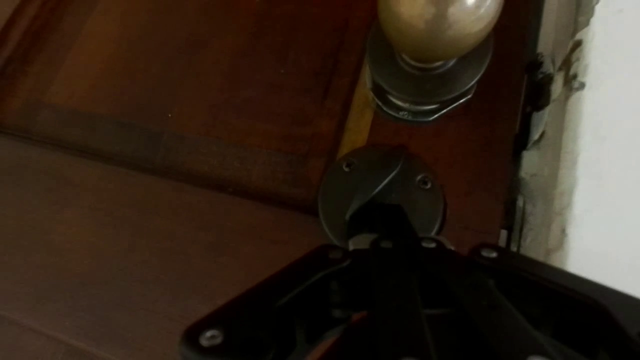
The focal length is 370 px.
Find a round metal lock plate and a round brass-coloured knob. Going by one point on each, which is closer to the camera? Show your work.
Round metal lock plate: at (412, 190), depth: about 17.9 cm
Round brass-coloured knob: at (434, 29), depth: about 15.2 cm
Depths: 15.2 < 17.9
Closer to the camera: round brass-coloured knob
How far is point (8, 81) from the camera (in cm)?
28.6
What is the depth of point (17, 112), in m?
0.274
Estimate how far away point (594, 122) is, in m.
0.155
